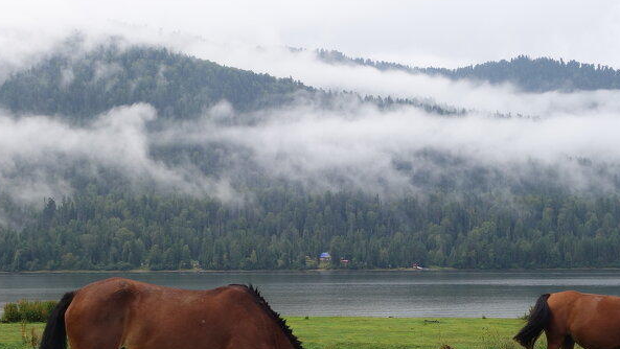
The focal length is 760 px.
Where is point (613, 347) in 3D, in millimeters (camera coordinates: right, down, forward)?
(5830, 3342, 14481)

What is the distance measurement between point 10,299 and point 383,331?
58.0 m

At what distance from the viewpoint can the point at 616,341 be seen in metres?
14.4

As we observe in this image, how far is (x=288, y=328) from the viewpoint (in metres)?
9.65

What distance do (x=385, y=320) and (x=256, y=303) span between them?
103 feet

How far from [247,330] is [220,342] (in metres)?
0.36

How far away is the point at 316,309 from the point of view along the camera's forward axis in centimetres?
6273

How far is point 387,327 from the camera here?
3489cm

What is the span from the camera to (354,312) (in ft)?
198

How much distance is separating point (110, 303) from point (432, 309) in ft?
188

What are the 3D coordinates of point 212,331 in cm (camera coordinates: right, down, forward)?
(-118, 192, 919)

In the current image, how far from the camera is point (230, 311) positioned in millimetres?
9356

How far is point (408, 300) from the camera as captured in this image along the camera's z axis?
258 feet

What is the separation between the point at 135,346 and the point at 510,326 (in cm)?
2829

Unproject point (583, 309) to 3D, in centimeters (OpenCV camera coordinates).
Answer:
(540, 269, 1491)

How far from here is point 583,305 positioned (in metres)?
15.0

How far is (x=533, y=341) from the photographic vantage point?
50.4ft
